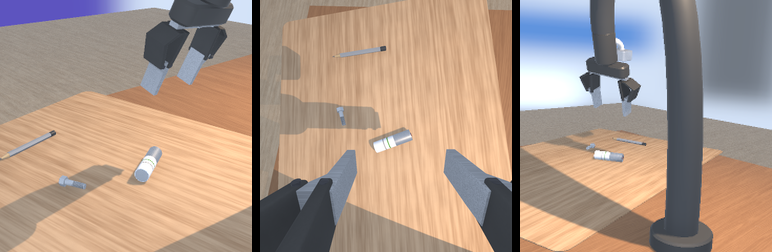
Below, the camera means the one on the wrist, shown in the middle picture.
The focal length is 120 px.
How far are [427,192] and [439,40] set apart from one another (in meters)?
0.295

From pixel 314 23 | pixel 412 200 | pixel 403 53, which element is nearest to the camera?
pixel 412 200

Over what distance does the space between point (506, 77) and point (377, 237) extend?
1.244 feet

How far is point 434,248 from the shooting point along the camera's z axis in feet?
0.712

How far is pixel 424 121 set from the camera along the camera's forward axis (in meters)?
0.238

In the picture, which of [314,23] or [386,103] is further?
[314,23]

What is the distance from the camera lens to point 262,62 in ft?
3.771

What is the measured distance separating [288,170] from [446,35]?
16.83 inches

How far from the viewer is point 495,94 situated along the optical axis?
0.743 feet

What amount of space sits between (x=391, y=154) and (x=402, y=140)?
4.0 cm

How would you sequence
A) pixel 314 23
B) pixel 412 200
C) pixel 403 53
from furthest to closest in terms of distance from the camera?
pixel 314 23, pixel 403 53, pixel 412 200

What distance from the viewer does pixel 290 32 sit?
29.4 centimetres

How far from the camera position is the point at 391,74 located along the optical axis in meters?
0.254

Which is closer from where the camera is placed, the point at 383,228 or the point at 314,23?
the point at 383,228

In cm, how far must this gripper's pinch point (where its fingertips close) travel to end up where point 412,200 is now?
16.2

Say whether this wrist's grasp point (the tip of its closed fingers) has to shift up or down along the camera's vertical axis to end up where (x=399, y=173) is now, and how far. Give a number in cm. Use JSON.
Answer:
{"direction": "down", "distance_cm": 5.7}

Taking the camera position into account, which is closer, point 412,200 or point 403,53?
point 412,200

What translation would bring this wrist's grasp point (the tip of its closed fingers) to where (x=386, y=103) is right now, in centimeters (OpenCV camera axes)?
(-1.2, -7.8, 14.0)

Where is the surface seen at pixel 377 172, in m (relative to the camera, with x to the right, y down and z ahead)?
(-0.017, 0.089, 0.241)

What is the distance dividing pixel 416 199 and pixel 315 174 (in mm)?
206

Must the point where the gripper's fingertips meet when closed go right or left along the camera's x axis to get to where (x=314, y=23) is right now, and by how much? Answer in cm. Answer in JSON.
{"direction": "left", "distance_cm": 17.8}

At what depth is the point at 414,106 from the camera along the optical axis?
0.243 m

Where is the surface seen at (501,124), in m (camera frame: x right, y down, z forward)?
(0.205, -0.002, 0.221)

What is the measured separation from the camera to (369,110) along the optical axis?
25.4cm

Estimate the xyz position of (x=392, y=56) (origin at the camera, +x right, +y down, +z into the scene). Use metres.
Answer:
(0.013, -0.145, 0.258)

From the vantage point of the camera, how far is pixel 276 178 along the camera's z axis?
267 mm

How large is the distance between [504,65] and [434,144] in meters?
0.194
